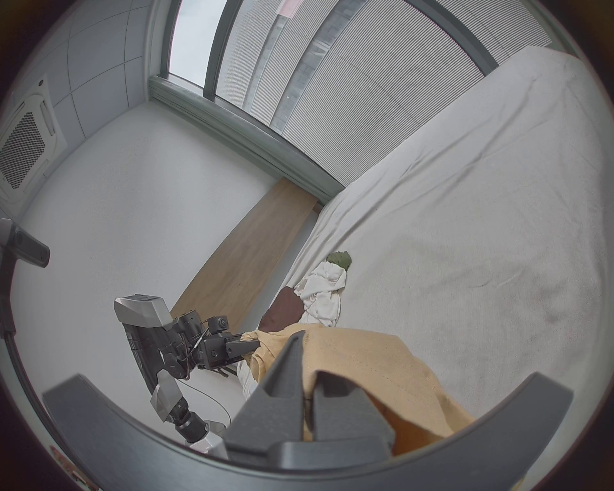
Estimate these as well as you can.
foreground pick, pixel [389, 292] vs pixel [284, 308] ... pixel [389, 292]
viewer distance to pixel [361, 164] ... 116.8 centimetres
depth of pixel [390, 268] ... 36.6 centimetres
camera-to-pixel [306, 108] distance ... 101.3 centimetres
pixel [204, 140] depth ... 126.5 centimetres
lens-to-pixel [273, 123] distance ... 121.4 centimetres
